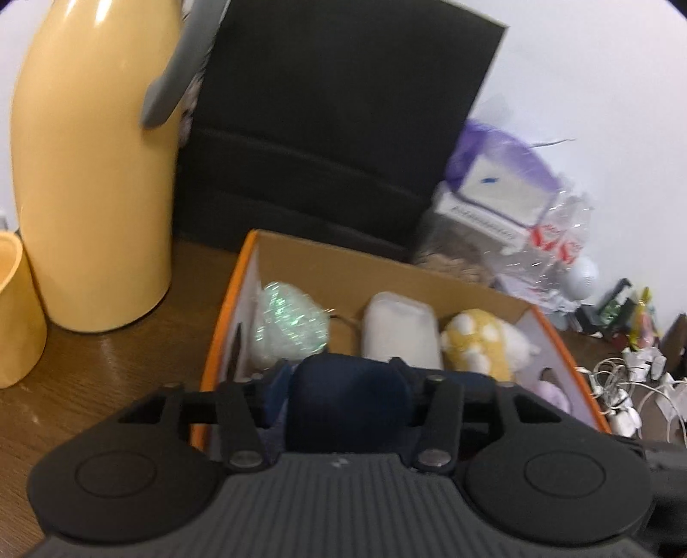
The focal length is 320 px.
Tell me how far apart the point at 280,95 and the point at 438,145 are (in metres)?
0.15

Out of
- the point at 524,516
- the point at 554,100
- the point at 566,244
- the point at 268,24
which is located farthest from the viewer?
the point at 566,244

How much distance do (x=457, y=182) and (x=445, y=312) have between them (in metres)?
0.13

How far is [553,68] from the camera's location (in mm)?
280

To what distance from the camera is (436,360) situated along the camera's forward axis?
0.25 meters

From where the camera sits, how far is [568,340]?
44.7 cm

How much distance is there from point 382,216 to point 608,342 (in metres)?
0.60

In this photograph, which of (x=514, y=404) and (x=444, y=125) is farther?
(x=444, y=125)

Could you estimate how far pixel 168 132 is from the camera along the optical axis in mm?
164

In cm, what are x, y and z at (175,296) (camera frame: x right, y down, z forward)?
(-14.3, 1.0, 25.0)

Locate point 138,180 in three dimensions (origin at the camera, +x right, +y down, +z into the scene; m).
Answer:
(-0.123, -0.063, 0.157)

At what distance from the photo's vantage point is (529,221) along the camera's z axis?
0.26m

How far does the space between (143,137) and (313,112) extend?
0.16m

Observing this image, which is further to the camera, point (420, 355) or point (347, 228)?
point (347, 228)

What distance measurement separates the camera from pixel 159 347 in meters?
0.21

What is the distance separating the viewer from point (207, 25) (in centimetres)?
10.1

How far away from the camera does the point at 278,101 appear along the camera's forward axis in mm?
246
